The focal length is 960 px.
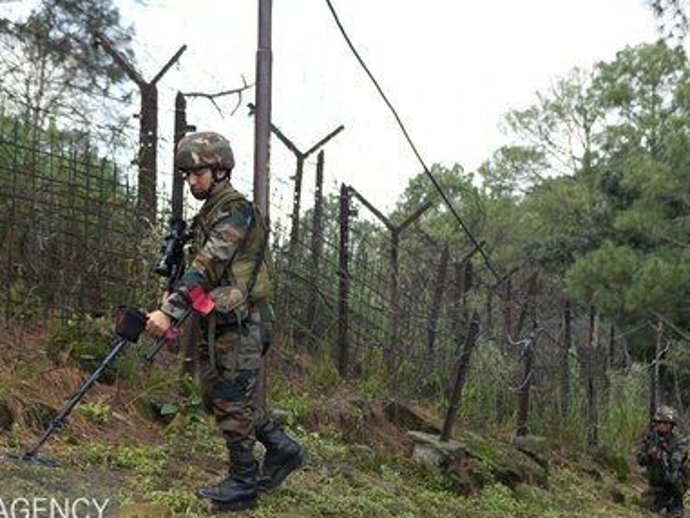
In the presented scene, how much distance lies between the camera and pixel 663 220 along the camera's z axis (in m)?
23.9

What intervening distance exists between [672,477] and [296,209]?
3992 millimetres

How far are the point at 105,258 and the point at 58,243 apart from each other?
0.40 meters

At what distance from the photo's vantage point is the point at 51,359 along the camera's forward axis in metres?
6.06

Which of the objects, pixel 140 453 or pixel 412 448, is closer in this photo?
pixel 140 453

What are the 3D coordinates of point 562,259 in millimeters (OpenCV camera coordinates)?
(6821, 44, 30960)

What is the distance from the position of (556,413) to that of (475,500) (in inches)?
208

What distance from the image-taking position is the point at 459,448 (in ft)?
21.2

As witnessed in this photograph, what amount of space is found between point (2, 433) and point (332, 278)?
13.8 feet

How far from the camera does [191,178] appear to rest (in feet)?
14.3

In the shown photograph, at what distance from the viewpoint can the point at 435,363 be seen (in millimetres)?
9524

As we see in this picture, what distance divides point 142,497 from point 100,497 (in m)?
0.52

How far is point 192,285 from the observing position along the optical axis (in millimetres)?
4101

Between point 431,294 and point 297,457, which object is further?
point 431,294

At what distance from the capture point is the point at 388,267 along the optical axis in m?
9.34

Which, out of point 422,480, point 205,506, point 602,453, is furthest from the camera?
point 602,453

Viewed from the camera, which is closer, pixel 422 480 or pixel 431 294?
pixel 422 480

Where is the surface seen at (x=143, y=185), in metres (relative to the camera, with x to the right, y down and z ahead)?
(-1.53, -0.56, 7.28)

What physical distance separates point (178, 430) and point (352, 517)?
66.2 inches

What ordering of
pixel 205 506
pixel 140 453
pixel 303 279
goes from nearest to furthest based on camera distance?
pixel 205 506 → pixel 140 453 → pixel 303 279

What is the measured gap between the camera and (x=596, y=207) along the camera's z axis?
102ft

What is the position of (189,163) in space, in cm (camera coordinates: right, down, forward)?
(-69, -42, 427)

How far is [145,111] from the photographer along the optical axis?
7.22 metres
